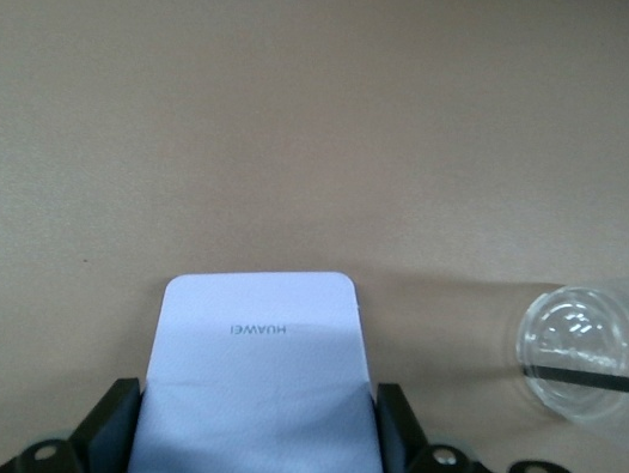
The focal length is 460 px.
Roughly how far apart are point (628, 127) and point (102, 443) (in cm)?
28.0

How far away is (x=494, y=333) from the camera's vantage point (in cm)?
22.1

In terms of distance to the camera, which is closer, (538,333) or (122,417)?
(122,417)

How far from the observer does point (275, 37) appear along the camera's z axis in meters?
0.213

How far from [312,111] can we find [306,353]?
11.3cm

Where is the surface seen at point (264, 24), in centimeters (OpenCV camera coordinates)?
(-2.3, -9.9, 21.3)

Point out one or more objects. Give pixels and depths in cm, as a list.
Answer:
- phone (256, 377): 14.6 cm

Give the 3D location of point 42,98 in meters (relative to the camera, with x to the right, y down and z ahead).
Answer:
(-0.115, -0.058, 0.188)

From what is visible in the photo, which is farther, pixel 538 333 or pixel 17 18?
pixel 538 333

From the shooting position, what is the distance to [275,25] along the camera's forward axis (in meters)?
0.213

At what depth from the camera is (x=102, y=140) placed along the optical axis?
0.629 ft

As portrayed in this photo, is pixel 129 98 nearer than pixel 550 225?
Yes

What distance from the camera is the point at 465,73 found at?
23.2 cm

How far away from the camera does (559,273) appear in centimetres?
23.1

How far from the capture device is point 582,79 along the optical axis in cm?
24.6

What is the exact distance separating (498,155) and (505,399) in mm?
116

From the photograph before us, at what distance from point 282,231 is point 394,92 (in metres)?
0.087

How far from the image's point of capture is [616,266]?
0.783ft
